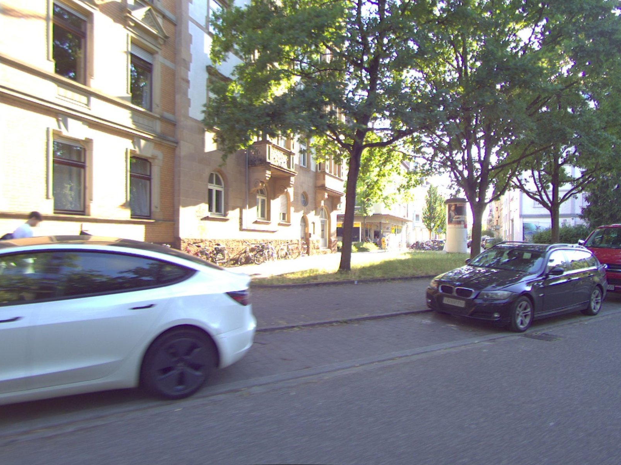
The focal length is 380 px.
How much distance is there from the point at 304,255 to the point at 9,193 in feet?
50.4

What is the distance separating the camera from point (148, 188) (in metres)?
13.4

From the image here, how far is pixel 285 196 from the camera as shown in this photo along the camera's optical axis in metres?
23.3

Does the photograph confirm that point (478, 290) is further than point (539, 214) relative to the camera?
No

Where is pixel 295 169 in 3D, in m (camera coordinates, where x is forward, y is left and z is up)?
(24.32, 0.96, 3.89)

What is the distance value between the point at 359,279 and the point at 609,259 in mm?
6287

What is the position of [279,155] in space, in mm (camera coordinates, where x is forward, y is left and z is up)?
(19673, 1628, 3832)

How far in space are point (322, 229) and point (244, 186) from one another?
508 inches

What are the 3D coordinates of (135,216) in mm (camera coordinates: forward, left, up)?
(12545, 5874, 506)

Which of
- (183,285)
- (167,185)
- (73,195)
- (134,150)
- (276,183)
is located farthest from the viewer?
(276,183)

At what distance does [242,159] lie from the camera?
18.2m

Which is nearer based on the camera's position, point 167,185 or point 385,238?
point 167,185

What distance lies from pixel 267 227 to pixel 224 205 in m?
3.98

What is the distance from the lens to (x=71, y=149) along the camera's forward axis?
11.1 m

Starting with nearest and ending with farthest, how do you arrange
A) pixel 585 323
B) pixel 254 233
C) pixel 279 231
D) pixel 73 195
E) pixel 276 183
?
pixel 585 323, pixel 73 195, pixel 254 233, pixel 276 183, pixel 279 231

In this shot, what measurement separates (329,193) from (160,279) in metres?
26.7

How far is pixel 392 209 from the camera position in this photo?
53.7 metres

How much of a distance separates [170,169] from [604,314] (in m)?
13.3

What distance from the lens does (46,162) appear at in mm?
9905

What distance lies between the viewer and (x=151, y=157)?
43.8 feet

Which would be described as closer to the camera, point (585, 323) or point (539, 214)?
point (585, 323)

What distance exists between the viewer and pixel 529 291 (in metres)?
6.95

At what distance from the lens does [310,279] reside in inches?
425
